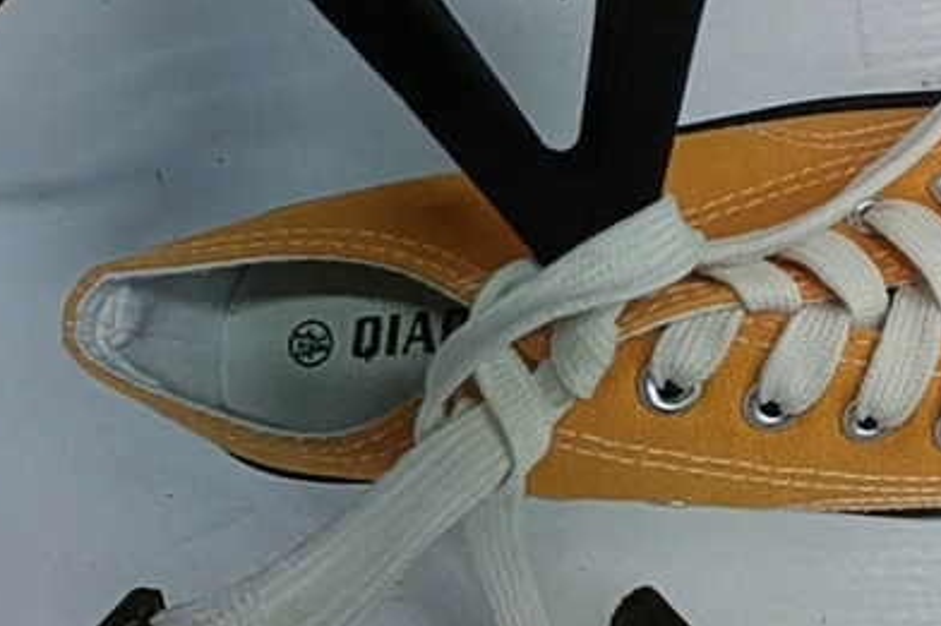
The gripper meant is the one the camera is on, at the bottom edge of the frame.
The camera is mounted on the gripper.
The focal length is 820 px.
Looking down the gripper's axis, the fingertips are behind the shoe at [884, 303] by 3 centimeters.
Aligning the claw with the shoe at [884, 303] in the gripper frame takes 8 centimeters to the right and 3 centimeters up.
